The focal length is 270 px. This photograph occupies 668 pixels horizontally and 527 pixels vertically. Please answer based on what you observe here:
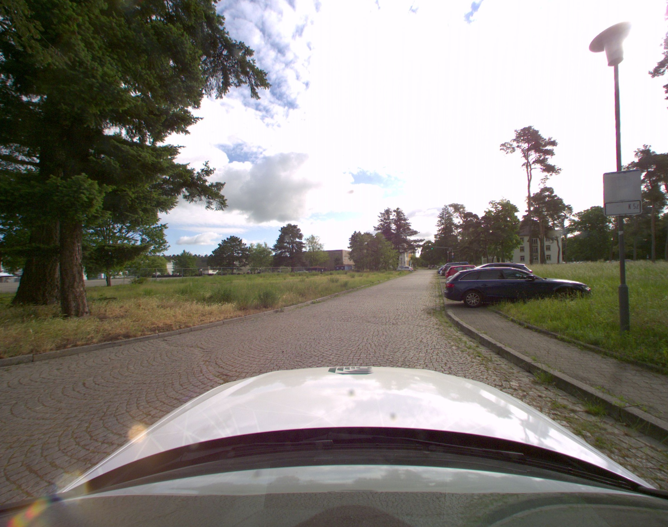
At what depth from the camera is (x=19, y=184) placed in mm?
6149

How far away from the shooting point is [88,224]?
698cm

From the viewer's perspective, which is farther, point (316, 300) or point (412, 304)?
point (316, 300)

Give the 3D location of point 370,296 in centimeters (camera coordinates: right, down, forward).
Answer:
(195, 174, 1381)

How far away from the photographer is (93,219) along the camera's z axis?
6770 millimetres

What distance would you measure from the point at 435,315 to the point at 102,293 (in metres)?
13.4

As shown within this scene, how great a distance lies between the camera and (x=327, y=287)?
56.0 feet

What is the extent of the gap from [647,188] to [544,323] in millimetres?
60248

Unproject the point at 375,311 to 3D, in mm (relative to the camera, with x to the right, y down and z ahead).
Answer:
(1498, 1675, 9236)

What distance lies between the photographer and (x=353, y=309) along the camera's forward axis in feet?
31.5

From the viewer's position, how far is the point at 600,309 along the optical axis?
16.6ft

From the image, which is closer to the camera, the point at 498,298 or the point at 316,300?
the point at 498,298

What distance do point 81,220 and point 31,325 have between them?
275cm

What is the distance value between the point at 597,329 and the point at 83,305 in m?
12.1

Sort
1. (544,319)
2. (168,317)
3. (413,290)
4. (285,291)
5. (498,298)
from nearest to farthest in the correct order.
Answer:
(544,319), (168,317), (498,298), (285,291), (413,290)

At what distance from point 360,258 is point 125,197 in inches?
2387

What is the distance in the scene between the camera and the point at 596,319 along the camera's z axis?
16.1 ft

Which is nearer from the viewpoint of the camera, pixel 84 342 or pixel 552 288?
pixel 84 342

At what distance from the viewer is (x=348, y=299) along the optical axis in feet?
42.9

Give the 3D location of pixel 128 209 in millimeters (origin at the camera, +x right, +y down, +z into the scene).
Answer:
(-5749, -1491, 7806)

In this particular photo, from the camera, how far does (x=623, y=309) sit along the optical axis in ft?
16.2

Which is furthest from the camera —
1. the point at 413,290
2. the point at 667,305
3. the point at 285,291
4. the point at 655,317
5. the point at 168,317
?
the point at 413,290

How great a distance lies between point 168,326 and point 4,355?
9.15 feet
